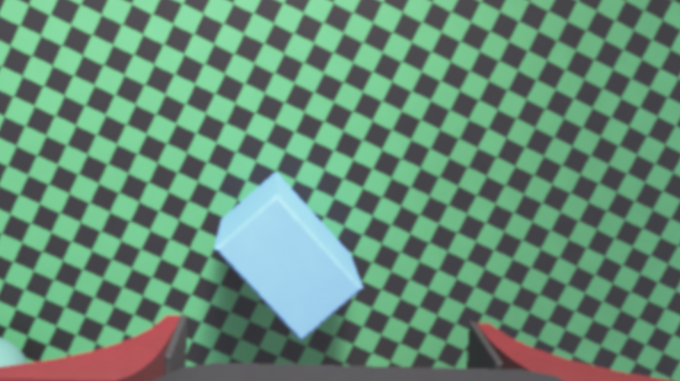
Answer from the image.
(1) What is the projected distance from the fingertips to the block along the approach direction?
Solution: 11.1 cm
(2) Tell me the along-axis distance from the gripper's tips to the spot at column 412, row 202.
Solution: 15.5 cm
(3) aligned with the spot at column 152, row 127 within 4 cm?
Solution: No
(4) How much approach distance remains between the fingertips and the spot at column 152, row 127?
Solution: 15.1 cm
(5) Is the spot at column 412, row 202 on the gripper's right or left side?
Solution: Right
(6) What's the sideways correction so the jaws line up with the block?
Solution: 0.8 cm left
